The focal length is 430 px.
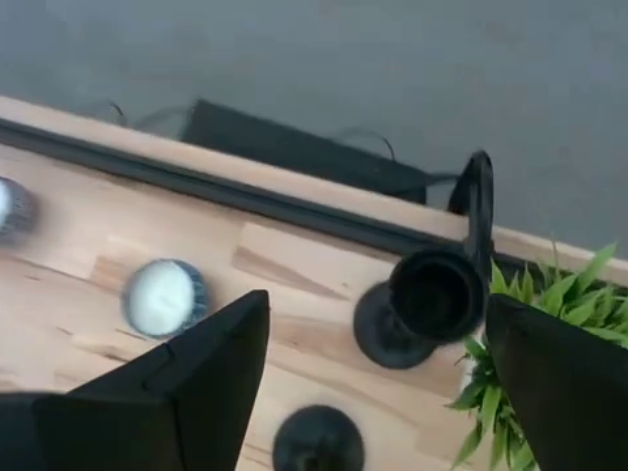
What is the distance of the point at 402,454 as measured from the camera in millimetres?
311

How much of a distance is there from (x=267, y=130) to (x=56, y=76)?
3.757 feet

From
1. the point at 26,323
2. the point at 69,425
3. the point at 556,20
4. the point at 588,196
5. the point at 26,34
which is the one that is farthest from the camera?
the point at 26,34

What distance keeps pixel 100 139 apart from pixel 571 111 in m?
1.294

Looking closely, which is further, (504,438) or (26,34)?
(26,34)

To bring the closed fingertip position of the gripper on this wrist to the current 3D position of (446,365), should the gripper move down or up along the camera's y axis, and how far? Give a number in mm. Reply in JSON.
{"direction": "down", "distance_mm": 81}

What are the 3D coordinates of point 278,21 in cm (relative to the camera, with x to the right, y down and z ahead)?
(-12.0, -72.3, 144.2)

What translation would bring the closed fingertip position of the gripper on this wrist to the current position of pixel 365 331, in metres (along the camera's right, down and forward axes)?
(0.024, 0.056, 0.221)

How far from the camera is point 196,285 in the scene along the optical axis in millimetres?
332

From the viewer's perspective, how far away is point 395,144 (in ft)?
4.174

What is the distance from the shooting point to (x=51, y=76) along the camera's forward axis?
1.516 m

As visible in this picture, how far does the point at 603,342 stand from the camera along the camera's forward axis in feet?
0.243

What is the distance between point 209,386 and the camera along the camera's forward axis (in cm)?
7.1

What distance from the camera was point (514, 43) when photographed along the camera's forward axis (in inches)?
51.01

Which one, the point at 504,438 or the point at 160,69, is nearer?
the point at 504,438

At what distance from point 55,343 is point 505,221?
1.111 m

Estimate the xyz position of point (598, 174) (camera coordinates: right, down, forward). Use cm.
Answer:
(81.5, -17.4, 116.5)

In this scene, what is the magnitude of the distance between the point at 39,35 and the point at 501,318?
1.937 meters

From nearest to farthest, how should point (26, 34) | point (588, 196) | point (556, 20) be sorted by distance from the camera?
1. point (588, 196)
2. point (556, 20)
3. point (26, 34)

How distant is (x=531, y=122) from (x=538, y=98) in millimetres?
82

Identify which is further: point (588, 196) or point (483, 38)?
point (483, 38)

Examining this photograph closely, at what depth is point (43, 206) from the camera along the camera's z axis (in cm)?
40.0

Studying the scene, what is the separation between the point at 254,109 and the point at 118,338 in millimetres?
1123

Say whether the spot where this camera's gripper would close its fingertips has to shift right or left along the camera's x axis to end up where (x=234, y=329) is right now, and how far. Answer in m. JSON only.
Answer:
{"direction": "left", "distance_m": 0.032}

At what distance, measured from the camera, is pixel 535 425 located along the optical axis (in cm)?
8.2

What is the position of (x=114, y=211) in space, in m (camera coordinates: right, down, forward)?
(-0.178, -0.022, 0.389)

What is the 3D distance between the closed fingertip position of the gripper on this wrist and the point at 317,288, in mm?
242
